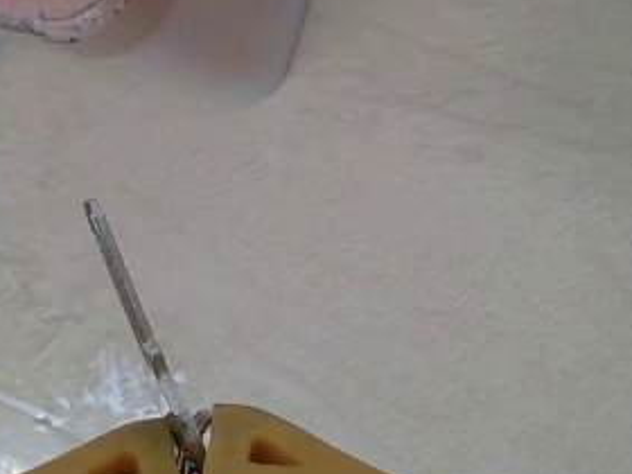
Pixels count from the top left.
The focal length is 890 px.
From the lens, the thin metal key seen at column 132, row 303 is about 8.9 in away.
The surface at column 380, row 312 appears at a camera distance of 8.3 in.
Going straight from the thin metal key seen at column 132, row 303 to the surface at column 172, row 317 covers 0.4 in.
Judging by eye, the surface at column 310, row 231 is 8.5 in from the camera.
Relative to the camera, the surface at column 129, row 195 sits at a depth of 9.0 in.
The segment joining the surface at column 294, row 152 and the surface at column 380, row 312 has a length of 1.7 in.
The surface at column 294, row 152 appears at a camera distance of 8.5 in.
